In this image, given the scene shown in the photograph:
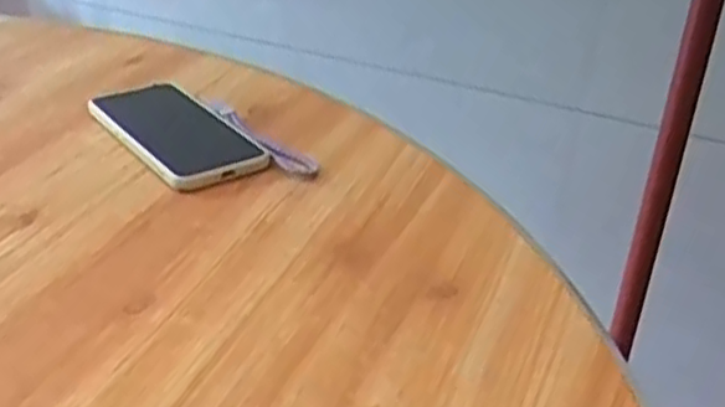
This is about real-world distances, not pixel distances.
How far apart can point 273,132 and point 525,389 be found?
0.331 meters

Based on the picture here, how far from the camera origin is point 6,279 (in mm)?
493

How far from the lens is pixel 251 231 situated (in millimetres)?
548

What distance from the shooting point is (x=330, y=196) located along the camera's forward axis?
597mm

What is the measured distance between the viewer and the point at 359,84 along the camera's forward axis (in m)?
1.512

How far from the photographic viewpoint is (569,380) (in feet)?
1.446

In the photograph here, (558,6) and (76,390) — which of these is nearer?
(76,390)

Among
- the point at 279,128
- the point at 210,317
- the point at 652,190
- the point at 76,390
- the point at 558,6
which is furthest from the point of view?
the point at 558,6

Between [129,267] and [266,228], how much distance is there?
89 millimetres

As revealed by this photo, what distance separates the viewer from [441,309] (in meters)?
0.492

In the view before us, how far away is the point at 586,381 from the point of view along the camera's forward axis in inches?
17.34

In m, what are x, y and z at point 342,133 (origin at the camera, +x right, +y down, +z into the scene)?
(-0.016, -0.056, 0.680)

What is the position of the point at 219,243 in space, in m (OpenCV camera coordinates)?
(-0.089, 0.025, 0.531)

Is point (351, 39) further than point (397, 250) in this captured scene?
Yes

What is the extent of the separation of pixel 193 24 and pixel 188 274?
128.5 centimetres

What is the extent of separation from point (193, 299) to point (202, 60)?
379 mm

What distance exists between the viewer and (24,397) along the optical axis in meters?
0.413

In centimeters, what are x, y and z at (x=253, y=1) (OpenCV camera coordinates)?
(-19.4, -36.1, 152.5)

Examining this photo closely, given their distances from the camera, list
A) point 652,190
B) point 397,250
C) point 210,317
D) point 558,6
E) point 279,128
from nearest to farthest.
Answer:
point 210,317 < point 397,250 < point 279,128 < point 652,190 < point 558,6

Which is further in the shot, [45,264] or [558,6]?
[558,6]

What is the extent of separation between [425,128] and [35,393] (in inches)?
47.03

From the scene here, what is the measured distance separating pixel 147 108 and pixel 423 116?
0.876 m

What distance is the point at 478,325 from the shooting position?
48.0 centimetres
